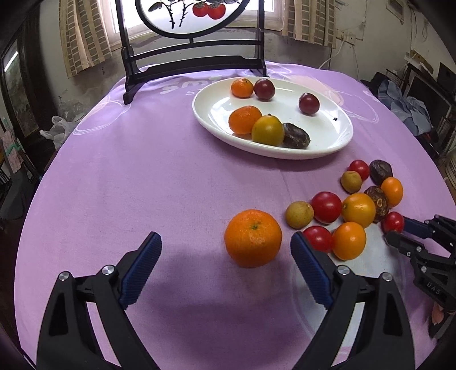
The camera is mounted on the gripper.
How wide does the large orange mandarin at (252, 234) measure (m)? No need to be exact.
0.04 metres
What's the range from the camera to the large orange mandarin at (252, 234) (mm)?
118 millimetres
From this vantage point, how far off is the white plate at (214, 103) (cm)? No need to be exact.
28 centimetres
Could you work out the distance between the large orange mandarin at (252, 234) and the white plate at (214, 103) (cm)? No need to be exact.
24 centimetres
